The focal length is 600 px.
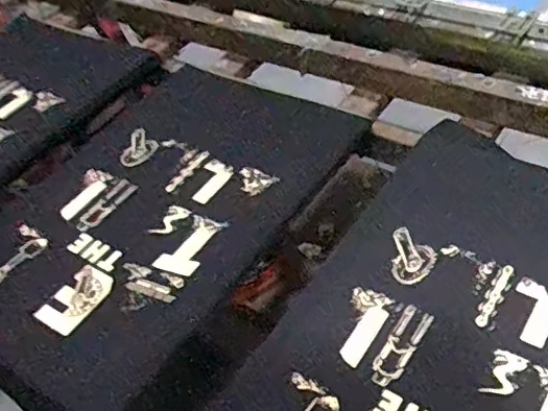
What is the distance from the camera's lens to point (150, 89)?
124.0 cm

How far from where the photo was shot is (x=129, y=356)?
0.744 meters

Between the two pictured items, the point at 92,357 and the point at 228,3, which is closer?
the point at 92,357

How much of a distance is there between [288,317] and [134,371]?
0.654 ft

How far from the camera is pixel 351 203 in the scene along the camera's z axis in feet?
2.780

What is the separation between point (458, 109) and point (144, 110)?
0.628m

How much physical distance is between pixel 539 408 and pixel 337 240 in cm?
32.6

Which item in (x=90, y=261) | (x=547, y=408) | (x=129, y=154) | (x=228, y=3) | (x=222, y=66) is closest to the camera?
(x=547, y=408)

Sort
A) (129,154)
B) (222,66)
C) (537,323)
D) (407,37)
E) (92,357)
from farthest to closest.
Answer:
1. (222,66)
2. (407,37)
3. (129,154)
4. (92,357)
5. (537,323)

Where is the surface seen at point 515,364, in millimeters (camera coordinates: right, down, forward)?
(259, 171, 625)

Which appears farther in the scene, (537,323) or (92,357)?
(92,357)

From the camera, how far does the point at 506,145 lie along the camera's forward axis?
89.7cm

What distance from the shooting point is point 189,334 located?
75.5 centimetres

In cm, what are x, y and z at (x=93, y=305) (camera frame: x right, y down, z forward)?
(-22.8, 12.7, 77.1)

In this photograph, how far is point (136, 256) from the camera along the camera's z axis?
0.820 metres

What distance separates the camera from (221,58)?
1210 mm

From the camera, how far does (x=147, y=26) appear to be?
4.192 feet

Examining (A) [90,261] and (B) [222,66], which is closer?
(A) [90,261]

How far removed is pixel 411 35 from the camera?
3.513ft

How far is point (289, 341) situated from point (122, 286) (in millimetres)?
235

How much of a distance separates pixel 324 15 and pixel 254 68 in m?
0.178

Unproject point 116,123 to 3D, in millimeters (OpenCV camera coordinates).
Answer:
(-317, -165, 1237)

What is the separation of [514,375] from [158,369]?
414 millimetres
